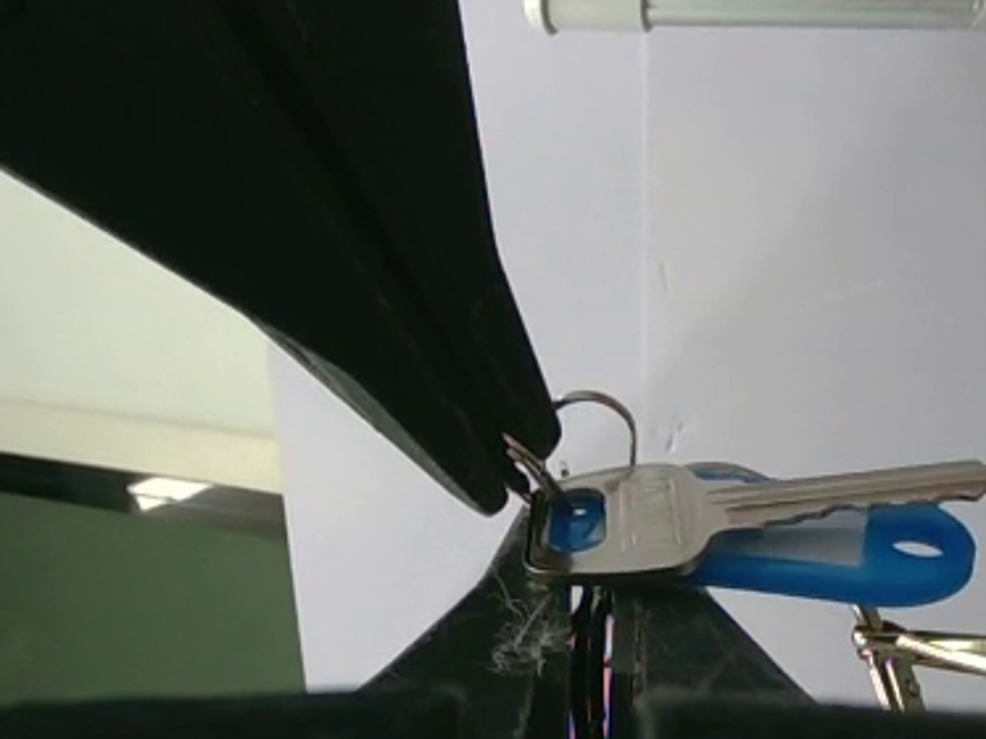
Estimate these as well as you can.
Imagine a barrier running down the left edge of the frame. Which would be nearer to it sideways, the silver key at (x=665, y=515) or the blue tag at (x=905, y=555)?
the silver key

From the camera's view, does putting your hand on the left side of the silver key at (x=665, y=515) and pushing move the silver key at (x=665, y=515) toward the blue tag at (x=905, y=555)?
yes

